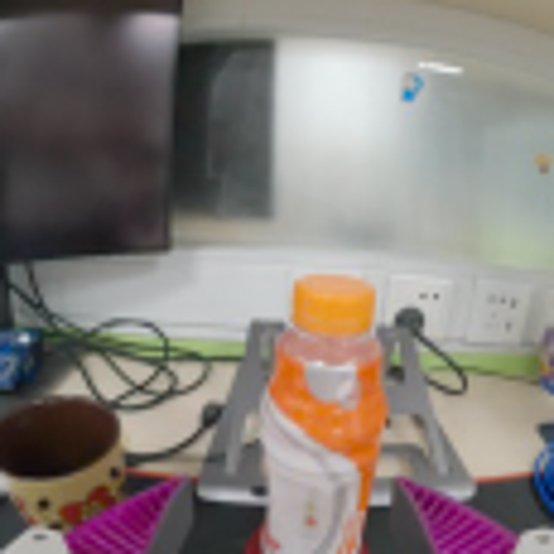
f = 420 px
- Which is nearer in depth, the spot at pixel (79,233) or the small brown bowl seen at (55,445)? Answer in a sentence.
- Of the spot at pixel (79,233) and the small brown bowl seen at (55,445), the one in front from the camera's view is the small brown bowl seen at (55,445).
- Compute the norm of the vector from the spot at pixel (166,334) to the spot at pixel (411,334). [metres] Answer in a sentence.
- The straight-line distance between the spot at pixel (166,334) and the spot at pixel (411,334) is 0.309 metres.
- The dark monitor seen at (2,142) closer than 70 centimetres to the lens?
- yes
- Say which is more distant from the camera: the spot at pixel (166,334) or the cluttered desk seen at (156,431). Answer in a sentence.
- Of the spot at pixel (166,334) and the cluttered desk seen at (156,431), the one with the larger depth is the spot at pixel (166,334).
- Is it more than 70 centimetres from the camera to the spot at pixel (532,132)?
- no
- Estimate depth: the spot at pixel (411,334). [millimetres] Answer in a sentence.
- The estimated depth of the spot at pixel (411,334) from the camera is 435 millimetres.
